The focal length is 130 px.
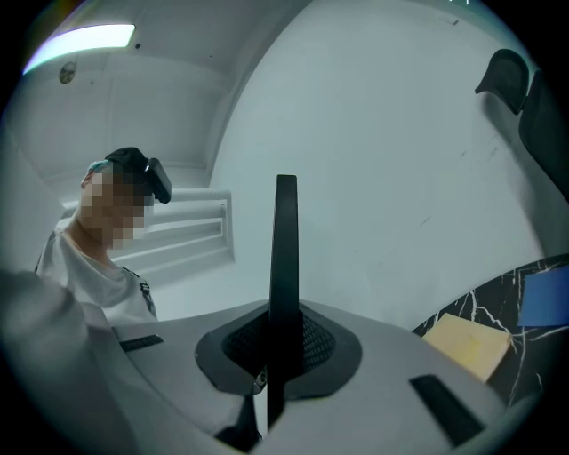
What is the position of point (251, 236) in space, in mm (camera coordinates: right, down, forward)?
(-256, 56, 1003)

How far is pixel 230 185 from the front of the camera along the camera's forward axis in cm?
110.3

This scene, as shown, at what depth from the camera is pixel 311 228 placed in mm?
647

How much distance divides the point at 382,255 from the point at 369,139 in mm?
448

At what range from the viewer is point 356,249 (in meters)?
0.520

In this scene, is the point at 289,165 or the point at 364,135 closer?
the point at 364,135

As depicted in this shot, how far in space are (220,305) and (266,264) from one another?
0.593m

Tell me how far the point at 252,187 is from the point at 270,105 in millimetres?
561

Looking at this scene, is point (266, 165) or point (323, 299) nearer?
point (323, 299)

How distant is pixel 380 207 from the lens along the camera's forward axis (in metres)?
0.435

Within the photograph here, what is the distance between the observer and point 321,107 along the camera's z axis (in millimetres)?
492

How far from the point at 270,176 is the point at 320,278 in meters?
0.639

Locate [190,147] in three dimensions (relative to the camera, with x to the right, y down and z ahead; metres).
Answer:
(-1.394, -1.210, 1.573)

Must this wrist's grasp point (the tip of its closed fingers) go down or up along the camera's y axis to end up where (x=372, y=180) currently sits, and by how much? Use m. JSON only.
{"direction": "up", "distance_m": 0.236}

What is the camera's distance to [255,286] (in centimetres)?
108.8

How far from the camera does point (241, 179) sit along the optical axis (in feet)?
3.207

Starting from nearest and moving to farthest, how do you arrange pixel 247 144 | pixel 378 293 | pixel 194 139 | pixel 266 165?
pixel 378 293 < pixel 266 165 < pixel 247 144 < pixel 194 139

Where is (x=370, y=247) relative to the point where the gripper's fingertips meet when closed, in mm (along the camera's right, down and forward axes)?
(345, 18, 373)

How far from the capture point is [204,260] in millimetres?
1169

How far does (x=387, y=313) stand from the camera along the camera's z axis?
1.456 ft

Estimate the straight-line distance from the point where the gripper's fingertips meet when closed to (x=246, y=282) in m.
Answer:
1.209

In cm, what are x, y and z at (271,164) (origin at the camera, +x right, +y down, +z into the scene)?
(-7.9, -38.4, 75.0)

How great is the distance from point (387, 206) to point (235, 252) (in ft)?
3.982

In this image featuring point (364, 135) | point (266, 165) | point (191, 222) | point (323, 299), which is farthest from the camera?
point (191, 222)

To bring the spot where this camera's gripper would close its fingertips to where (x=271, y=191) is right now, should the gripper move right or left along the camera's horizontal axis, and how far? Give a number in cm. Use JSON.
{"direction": "left", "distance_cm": 7.3}

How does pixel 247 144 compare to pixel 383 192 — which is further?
pixel 247 144

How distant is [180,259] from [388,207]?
1.530m
